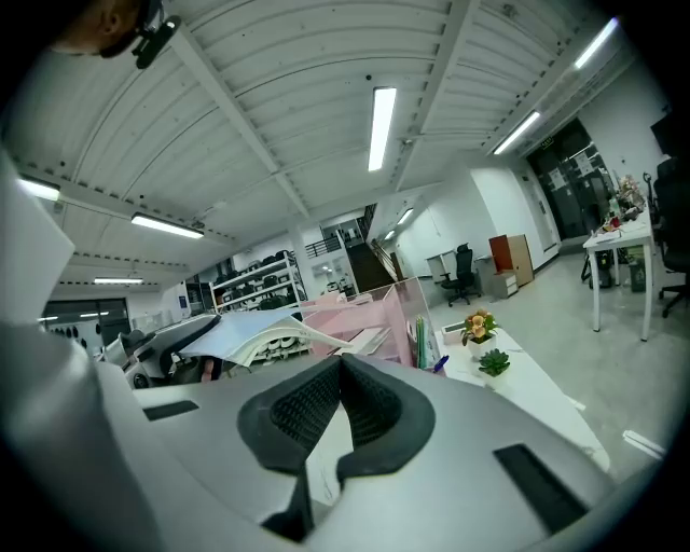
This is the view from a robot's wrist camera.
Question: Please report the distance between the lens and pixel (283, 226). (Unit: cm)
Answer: 344.1cm

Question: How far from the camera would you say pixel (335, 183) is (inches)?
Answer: 110.7in

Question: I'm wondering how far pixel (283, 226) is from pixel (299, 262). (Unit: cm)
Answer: 89.5cm

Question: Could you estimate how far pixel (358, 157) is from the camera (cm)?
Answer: 225.9cm

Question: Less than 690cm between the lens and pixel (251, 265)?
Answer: Yes

